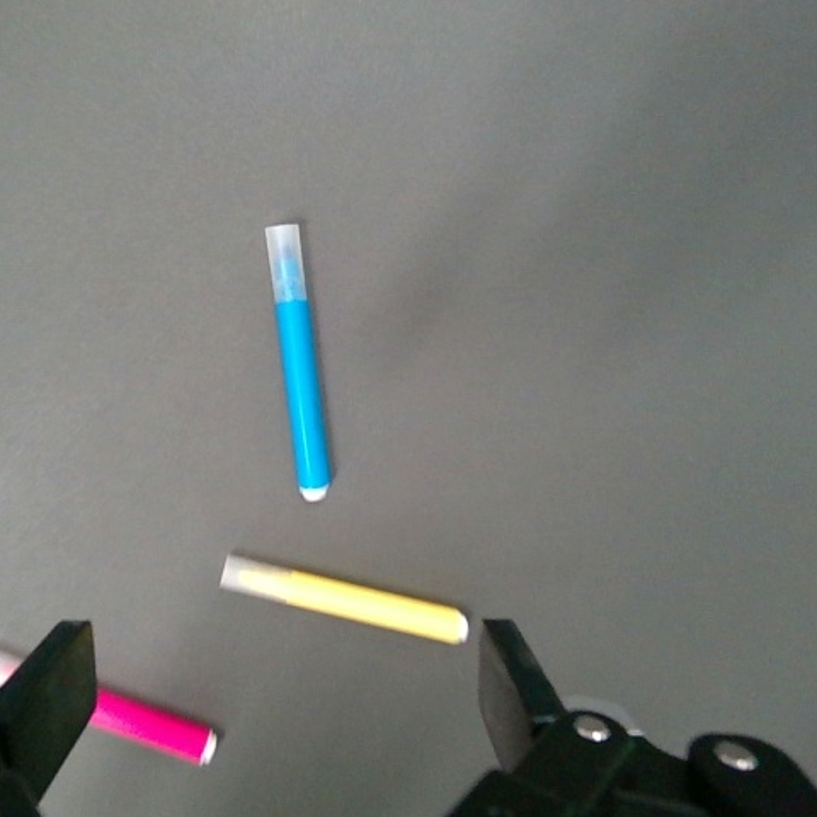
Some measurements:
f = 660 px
### If a vertical line is drawn on the image halfway between the blue marker at (285, 245) and the pink marker at (118, 715), is the pink marker at (118, 715) to its right or left?
A) left B) right
A

### If you slide a sheet of paper down over the printed photo from its top edge, which of the pink marker at (118, 715) or the blue marker at (285, 245) gets hidden first?
A) the pink marker B) the blue marker
B

### If the camera rolled a full turn around its lens axis, which side of the image would the blue marker at (285, 245) be on, left or right?
A) right B) left
B

### If the gripper moves left in the camera's view, relative to the pink marker at (118, 715) is it heading away from it or toward it?
A) toward it B) away from it
A

